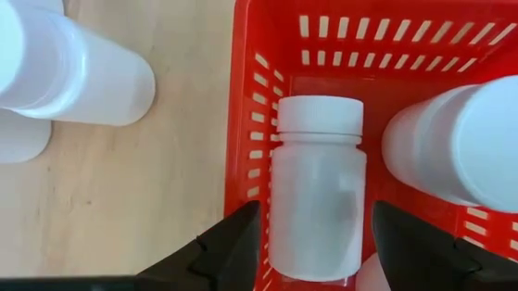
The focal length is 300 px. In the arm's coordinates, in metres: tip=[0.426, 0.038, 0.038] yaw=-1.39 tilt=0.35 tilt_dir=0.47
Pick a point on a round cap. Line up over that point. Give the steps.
Round cap: at (311, 114)
Where the gripper would land: (324, 213)
Gap right in the picture: about -0.004 m
Gap up in the picture: about 0.037 m
Picture right, in the arm's axes = (cos(yaw), sin(yaw)) = (cos(-1.39), sin(-1.39)) = (0.180, -0.984)
Picture up, in the arm's axes = (-sin(yaw), cos(yaw)) = (0.984, 0.180)
Move = gap right * picture right + gap up * picture up = -0.004 * (0.180, -0.984) + 0.037 * (0.984, 0.180) = (0.036, 0.011) m
Target = tip + move = (0.426, 0.038) + (0.036, 0.011) = (0.462, 0.049) m
Distance to move = sqrt(0.036^2 + 0.011^2) = 0.038 m
Lined up before moving (within 0.02 m)? 0.038 >= 0.02, so no
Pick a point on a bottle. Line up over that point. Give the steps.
Bottle: at (318, 160)
Where the gripper would land: (324, 213)
Gap right in the picture: about -0.002 m
Gap up in the picture: about 0.020 m
Picture right, in the arm's axes = (cos(yaw), sin(yaw)) = (cos(-1.39), sin(-1.39)) = (0.180, -0.984)
Picture up, in the arm's axes = (-sin(yaw), cos(yaw)) = (0.984, 0.180)
Move = gap right * picture right + gap up * picture up = -0.002 * (0.180, -0.984) + 0.020 * (0.984, 0.180) = (0.019, 0.006) m
Target = tip + move = (0.426, 0.038) + (0.019, 0.006) = (0.445, 0.044) m
Distance to move = sqrt(0.019^2 + 0.006^2) = 0.01992 m
Lined up before moving (within 0.02 m)? 0.01992 < 0.02, so yes
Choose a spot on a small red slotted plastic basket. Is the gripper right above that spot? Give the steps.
Small red slotted plastic basket: at (384, 52)
Where the gripper would land: (324, 213)
Gap right in the picture: about 0.025 m
Gap up in the picture: about 0.066 m
Picture right, in the arm's axes = (cos(yaw), sin(yaw)) = (cos(-1.39), sin(-1.39)) = (0.180, -0.984)
Picture up, in the arm's axes = (-sin(yaw), cos(yaw)) = (0.984, 0.180)
Move = gap right * picture right + gap up * picture up = 0.025 * (0.180, -0.984) + 0.066 * (0.984, 0.180) = (0.069, -0.013) m
Target = tip + move = (0.426, 0.038) + (0.069, -0.013) = (0.495, 0.025) m
Distance to move = sqrt(0.069^2 + (-0.013)^2) = 0.070 m
Lined up (within 0.02 m)? 0.070 >= 0.02, so no
